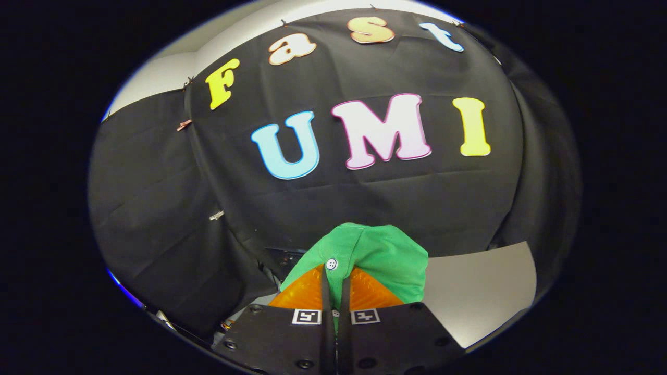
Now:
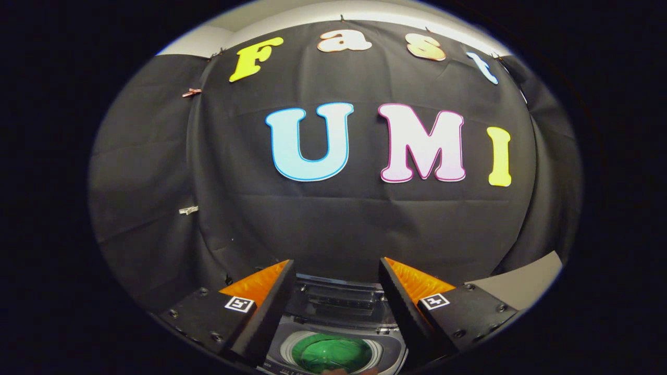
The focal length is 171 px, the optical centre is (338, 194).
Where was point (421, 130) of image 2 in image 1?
[375, 120]
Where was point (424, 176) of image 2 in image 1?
[386, 159]
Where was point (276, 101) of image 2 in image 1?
[254, 121]
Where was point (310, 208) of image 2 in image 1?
[303, 198]
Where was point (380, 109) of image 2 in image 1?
[333, 111]
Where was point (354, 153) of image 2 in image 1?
[323, 150]
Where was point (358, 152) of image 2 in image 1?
[326, 149]
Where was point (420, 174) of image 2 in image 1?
[381, 158]
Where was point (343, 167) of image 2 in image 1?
[317, 164]
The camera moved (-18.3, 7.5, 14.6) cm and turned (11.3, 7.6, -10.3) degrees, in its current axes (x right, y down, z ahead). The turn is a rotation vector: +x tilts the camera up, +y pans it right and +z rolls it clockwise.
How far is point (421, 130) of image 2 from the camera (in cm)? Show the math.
In image 1: (375, 120)
Lens distortion: too large to triangulate
Depth by eye ~ 50.8 cm
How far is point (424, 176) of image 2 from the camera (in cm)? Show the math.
In image 1: (386, 159)
Lens distortion: too large to triangulate
Depth by eye ~ 53.9 cm
